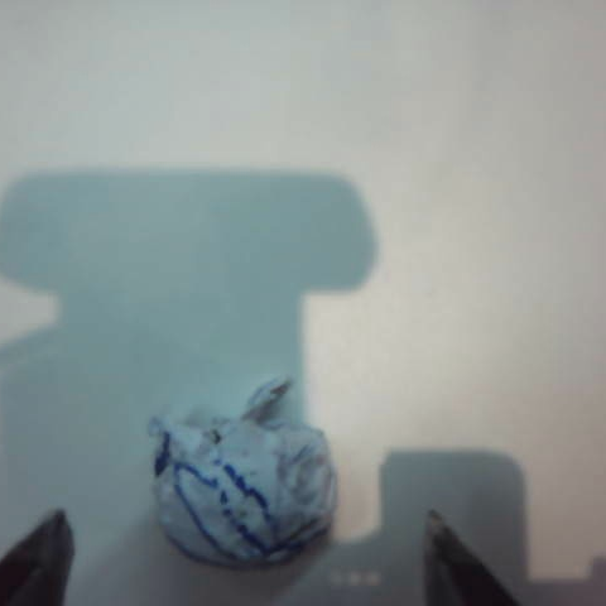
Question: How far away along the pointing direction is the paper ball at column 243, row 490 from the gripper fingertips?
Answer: Approximately 1 centimeter

